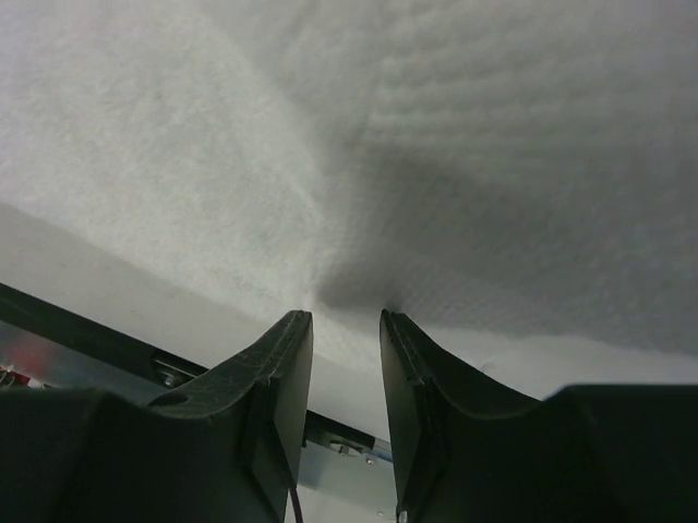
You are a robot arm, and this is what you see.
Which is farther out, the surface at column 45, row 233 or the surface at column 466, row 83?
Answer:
the surface at column 45, row 233
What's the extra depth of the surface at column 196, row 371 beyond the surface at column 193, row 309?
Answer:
0.096 metres
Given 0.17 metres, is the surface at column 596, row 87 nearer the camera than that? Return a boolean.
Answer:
true
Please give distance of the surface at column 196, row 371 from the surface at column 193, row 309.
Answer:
0.118 metres
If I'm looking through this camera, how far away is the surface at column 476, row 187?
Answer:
0.107 metres
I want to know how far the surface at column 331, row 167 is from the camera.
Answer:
0.116 metres
